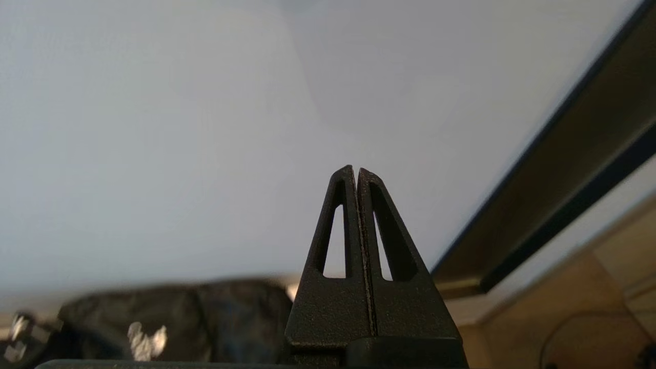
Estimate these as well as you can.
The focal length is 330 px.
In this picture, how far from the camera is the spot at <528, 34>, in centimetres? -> The depth is 34.8 cm.
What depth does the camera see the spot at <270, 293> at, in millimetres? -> The depth is 666 mm.
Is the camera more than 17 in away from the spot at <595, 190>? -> yes
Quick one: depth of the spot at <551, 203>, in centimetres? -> Maybe 70.8 cm.
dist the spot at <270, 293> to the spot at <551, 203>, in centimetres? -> roughly 62.2 cm
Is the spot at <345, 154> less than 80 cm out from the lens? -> yes
